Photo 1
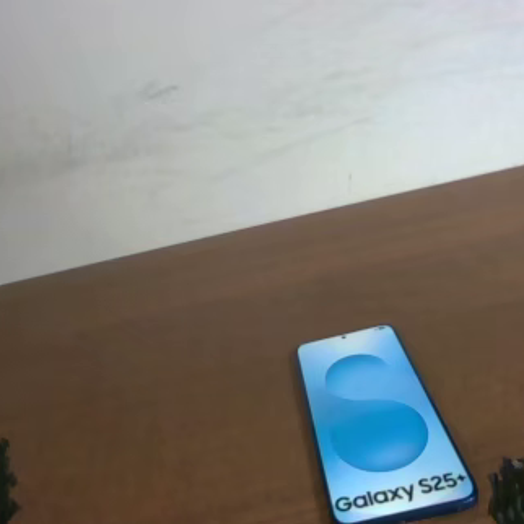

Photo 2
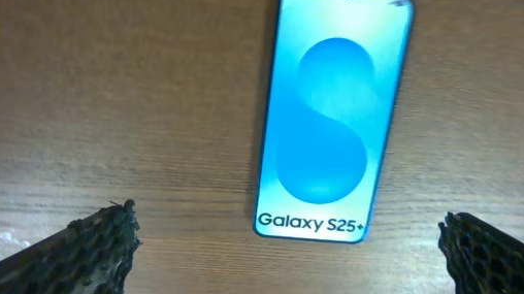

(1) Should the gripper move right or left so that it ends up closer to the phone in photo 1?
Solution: Right
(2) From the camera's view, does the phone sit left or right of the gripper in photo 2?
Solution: Right
